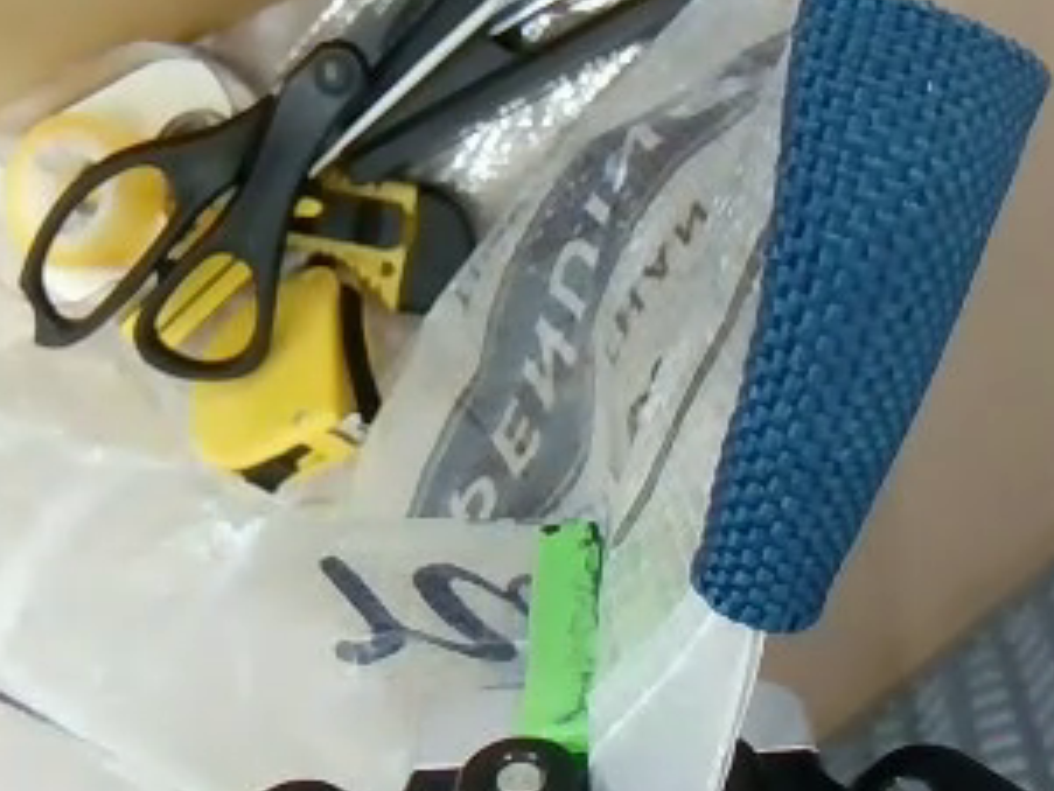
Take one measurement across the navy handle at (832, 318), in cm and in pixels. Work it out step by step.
True size ≈ 5.3 cm
Opposite edges: (732, 620), (936, 9)
Size in the image = √((936 − 732)² + (620 − 9)²) = 644 px
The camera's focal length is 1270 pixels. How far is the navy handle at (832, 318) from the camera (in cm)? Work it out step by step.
Depth = focal length × true size / size in the image = 1270 × 5.3 / 644 = 10.5 cm
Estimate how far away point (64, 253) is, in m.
0.334
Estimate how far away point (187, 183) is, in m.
0.325
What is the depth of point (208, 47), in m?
0.340
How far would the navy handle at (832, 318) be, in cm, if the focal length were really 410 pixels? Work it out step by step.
Depth = focal length × true size / size in the image = 410 × 5.3 / 644 = 3.4 cm
